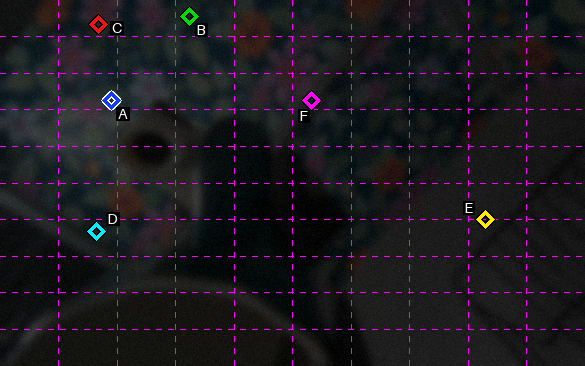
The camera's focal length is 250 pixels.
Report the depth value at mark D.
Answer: 73.5 cm
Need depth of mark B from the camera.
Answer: 56.8 cm
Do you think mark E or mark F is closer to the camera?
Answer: Mark E
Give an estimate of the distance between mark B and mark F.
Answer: 32.9 cm
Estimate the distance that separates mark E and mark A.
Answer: 86.7 cm
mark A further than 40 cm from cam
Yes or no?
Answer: Yes
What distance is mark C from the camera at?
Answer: 57.8 cm
